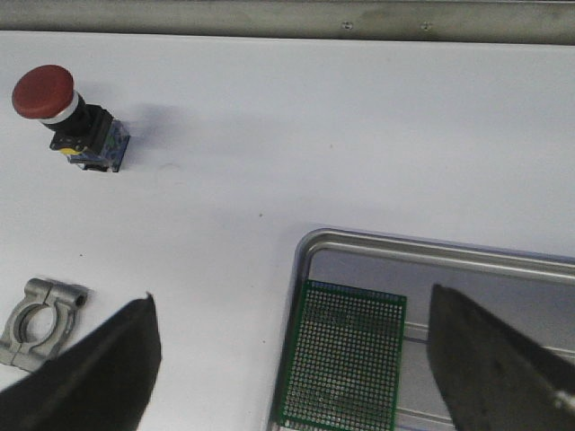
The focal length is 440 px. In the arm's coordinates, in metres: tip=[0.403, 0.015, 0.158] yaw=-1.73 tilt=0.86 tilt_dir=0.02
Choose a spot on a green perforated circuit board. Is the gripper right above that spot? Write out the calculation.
Green perforated circuit board: at (346, 355)
Spot straight below the gripper: (348, 381)
Error right in the image ~ 0.000 m
Error up in the image ~ 0.013 m
Image right, in the arm's axes = (cos(yaw), sin(yaw)) = (cos(-1.73), sin(-1.73)) = (-0.159, -0.987)
Image up, in the arm's axes = (-sin(yaw), cos(yaw)) = (0.987, -0.159)
Move = error right * image right + error up * image up = 0.000 * (-0.159, -0.987) + 0.013 * (0.987, -0.159) = (0.013, -0.002) m
Target = tip + move = (0.403, 0.015) + (0.013, -0.002) = (0.416, 0.013) m
Length of the move = sqrt(0.013**2 + (-0.002)**2) = 0.013 m
Lined up (within 0.02 m)? 0.013 < 0.02, so yes
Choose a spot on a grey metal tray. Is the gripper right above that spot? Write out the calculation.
Grey metal tray: at (431, 255)
Spot straight below the gripper: (348, 381)
Error right in the image ~ 0.054 m
Error up in the image ~ 0.066 m
Image right, in the arm's axes = (cos(yaw), sin(yaw)) = (cos(-1.73), sin(-1.73)) = (-0.159, -0.987)
Image up, in the arm's axes = (-sin(yaw), cos(yaw)) = (0.987, -0.159)
Move = error right * image right + error up * image up = 0.054 * (-0.159, -0.987) + 0.066 * (0.987, -0.159) = (0.057, -0.064) m
Target = tip + move = (0.403, 0.015) + (0.057, -0.064) = (0.460, -0.049) m
Length of the move = sqrt(0.057**2 + (-0.064)**2) = 0.086 m
Lined up (within 0.02 m)? 0.086 >= 0.02, so no
